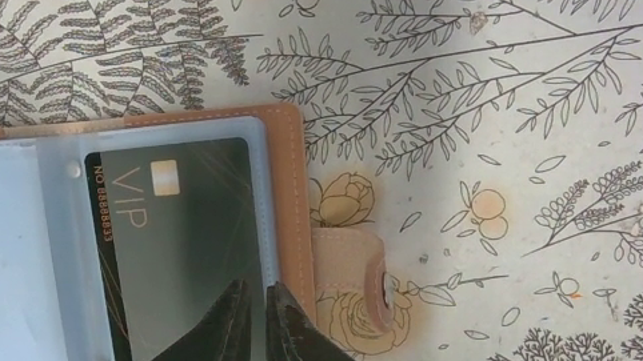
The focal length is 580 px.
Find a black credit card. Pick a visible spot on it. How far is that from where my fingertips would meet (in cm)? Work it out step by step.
Where the fingertips would meet: at (257, 297), depth ≈ 14.9 cm
Black credit card: at (170, 192), depth ≈ 18.4 cm
Ahead = object depth − fingertip depth = 18.4 − 14.9 = 3.5 cm
Right of the fingertips ≈ -2.8 cm
Down from the fingertips ≈ -2.9 cm
Total distance = √(ahead² + right² + down²) = √(3.5² + (-2.8)² + (-2.9)²) = 5.3 cm
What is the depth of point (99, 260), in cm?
19.2
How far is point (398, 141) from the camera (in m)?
0.182
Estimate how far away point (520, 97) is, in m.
0.175
